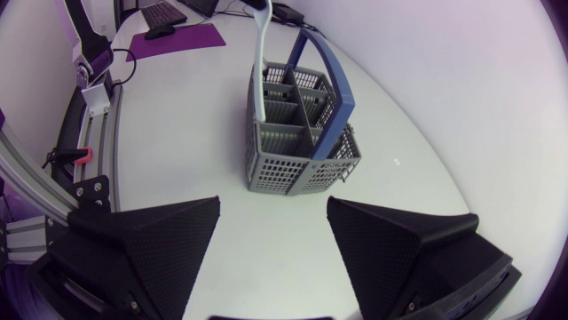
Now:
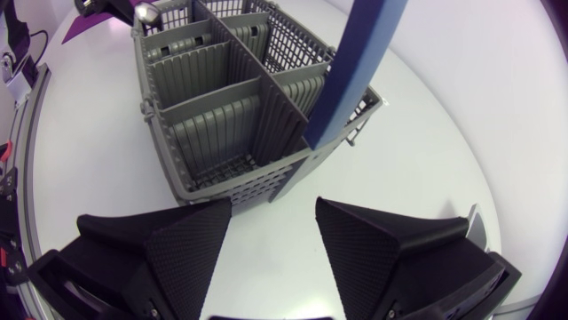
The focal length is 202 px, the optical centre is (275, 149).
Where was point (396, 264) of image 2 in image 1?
on the gripper
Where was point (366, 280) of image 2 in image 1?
on the gripper
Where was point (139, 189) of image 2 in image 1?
[245, 211]
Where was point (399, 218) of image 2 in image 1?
on the gripper
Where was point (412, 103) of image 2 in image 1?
[416, 162]
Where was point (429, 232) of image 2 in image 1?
on the gripper
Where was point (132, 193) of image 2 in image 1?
[239, 213]
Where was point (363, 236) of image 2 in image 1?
on the gripper
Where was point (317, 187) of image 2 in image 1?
hidden
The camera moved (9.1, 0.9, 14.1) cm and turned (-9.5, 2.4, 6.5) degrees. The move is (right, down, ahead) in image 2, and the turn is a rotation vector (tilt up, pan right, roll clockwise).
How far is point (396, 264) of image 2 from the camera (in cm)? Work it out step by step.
In image 1: it moves with the camera, so can't triangulate
Depth by eye ≈ 4.0 cm
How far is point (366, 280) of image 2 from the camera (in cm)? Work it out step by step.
In image 1: it moves with the camera, so can't triangulate
Depth by eye ≈ 5.4 cm
